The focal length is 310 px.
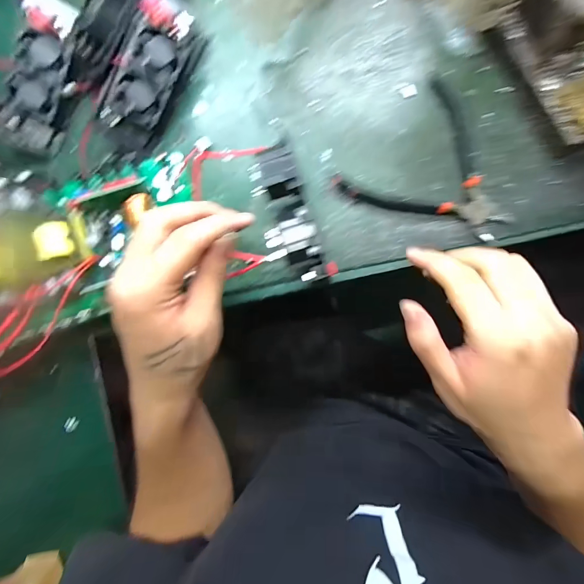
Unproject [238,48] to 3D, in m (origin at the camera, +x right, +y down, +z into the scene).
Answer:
(-0.053, -0.240, 0.292)

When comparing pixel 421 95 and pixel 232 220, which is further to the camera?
pixel 421 95

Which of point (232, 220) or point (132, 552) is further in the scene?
point (132, 552)

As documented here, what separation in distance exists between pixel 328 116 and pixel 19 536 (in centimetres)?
64.2

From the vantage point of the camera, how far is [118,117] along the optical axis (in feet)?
0.930

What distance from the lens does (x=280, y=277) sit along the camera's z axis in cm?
29.7

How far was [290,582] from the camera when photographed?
0.200 m

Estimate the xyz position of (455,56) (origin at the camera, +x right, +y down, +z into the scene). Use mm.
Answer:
(148, -214, 270)

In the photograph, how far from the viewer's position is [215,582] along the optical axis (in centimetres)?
20.0

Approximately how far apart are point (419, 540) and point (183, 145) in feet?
1.297

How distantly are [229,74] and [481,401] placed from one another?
35.1 centimetres

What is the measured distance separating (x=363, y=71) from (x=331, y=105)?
4.2 cm

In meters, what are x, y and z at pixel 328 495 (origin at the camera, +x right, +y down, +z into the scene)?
(0.031, 0.177, 0.275)

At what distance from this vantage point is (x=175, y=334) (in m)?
0.188

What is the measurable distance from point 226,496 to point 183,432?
121 millimetres

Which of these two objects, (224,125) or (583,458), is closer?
(583,458)

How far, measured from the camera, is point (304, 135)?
0.286 m

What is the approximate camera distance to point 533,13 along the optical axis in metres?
0.225

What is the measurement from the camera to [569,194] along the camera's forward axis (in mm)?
258

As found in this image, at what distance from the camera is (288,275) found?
0.296 m

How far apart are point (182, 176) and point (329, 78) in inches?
6.73
